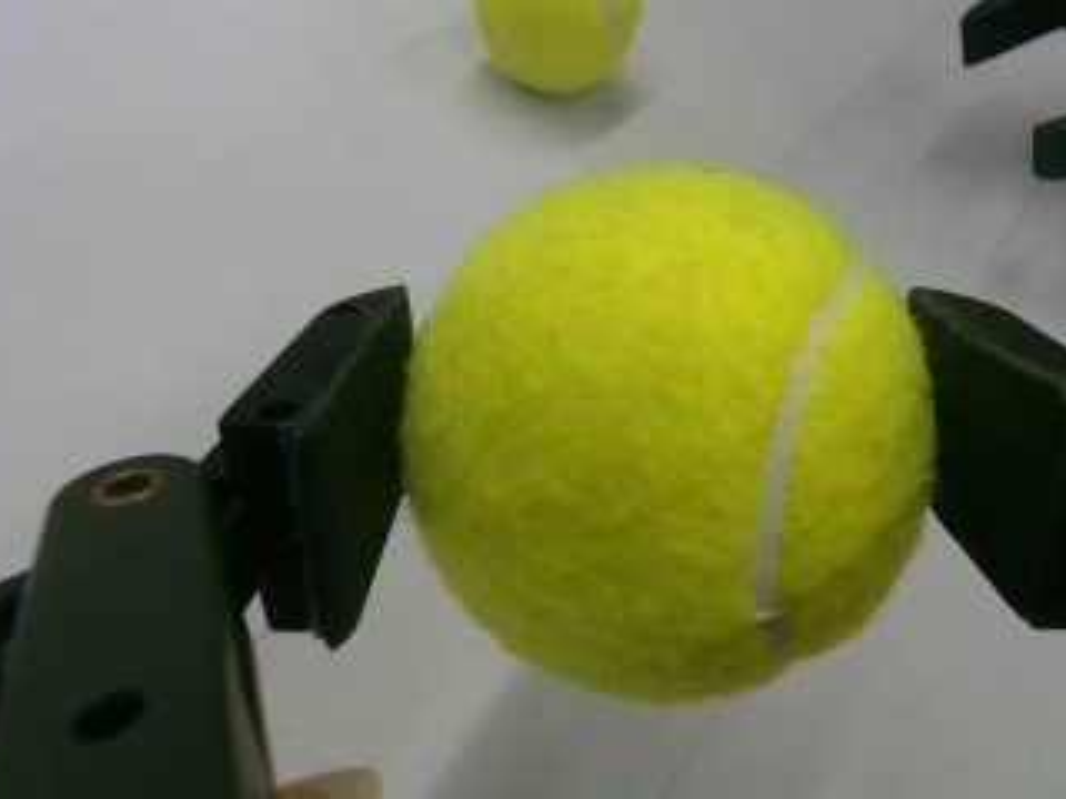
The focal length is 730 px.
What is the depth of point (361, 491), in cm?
8.9
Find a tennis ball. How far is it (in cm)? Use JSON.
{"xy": [671, 407], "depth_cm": 7.6}
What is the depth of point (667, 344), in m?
0.08
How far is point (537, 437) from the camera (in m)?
0.08
